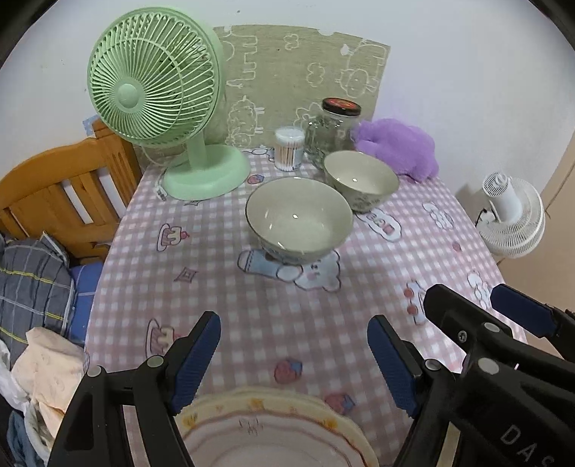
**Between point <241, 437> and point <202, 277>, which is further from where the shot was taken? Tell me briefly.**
Point <202, 277> sits farther back.

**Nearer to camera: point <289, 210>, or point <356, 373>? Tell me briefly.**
Point <356, 373> is nearer the lens.

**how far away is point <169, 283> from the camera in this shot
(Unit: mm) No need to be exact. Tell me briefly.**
Around 266 millimeters.

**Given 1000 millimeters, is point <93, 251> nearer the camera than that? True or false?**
True.

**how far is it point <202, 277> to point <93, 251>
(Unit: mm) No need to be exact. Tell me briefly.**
Around 687 millimeters, point to point.

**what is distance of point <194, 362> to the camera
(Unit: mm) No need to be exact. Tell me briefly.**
77 millimeters, roughly.

